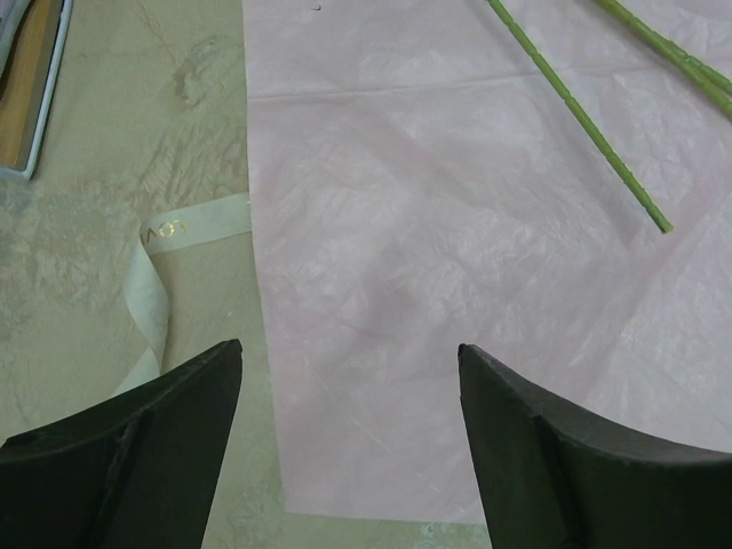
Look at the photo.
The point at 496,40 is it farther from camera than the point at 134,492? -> yes
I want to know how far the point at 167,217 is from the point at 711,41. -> 34.0 centimeters
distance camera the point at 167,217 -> 28.7 centimeters
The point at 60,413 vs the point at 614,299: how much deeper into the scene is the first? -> 4.2 centimeters
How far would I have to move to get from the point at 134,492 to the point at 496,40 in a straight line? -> 28.1 centimeters
